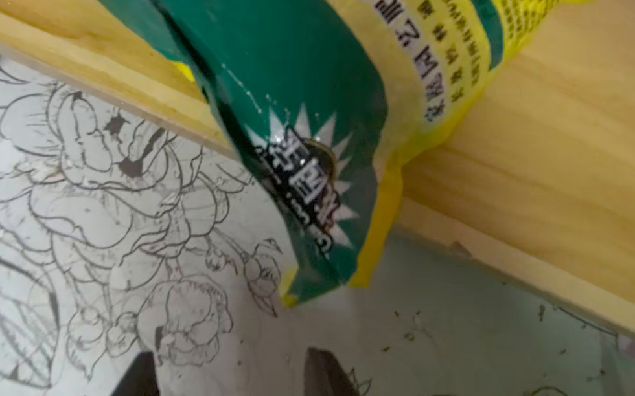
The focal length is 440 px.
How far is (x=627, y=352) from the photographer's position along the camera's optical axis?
0.721 feet

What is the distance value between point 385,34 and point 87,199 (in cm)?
10.9

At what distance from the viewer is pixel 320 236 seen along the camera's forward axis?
0.109 meters

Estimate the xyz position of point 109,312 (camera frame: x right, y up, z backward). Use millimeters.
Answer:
(-71, -36, -143)

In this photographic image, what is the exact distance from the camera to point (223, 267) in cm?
15.9

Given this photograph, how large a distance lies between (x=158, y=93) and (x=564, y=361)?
192 mm

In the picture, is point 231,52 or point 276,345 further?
point 276,345

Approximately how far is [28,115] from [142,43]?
54mm

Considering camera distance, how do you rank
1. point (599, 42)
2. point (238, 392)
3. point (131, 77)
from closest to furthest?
point (131, 77)
point (238, 392)
point (599, 42)

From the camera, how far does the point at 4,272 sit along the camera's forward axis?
131mm

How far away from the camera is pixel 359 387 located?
0.578 feet

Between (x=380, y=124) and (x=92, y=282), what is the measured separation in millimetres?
105

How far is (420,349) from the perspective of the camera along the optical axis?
187 mm

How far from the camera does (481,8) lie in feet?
0.398

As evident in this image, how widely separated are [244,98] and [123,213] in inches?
3.01

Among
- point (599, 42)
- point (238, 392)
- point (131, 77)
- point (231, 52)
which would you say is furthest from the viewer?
point (599, 42)

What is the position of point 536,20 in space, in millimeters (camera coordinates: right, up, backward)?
(63, 50, -137)

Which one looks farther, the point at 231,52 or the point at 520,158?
the point at 520,158

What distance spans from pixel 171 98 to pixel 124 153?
0.129 ft

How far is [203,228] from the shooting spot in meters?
0.157

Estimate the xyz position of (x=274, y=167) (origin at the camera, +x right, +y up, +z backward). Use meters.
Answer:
(-0.011, 0.007, -0.103)

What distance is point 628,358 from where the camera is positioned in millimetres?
223

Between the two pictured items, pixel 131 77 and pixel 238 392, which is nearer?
pixel 131 77
